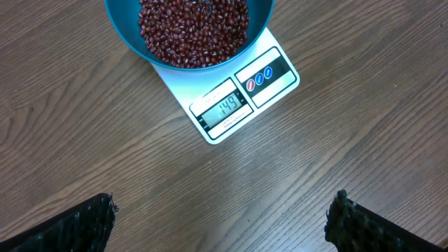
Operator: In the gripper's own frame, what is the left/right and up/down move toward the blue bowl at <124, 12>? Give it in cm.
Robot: left by 10.9 cm, up by 7.5 cm
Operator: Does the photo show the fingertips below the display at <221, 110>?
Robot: yes
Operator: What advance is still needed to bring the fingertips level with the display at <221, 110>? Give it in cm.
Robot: 21.0 cm
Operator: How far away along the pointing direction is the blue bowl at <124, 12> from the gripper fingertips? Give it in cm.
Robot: 20.3 cm
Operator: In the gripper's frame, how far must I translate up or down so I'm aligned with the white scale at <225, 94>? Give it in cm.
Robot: down by 2.2 cm
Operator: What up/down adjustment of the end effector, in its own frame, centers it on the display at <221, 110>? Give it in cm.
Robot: down by 4.2 cm
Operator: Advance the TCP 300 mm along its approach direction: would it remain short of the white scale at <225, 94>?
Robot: no
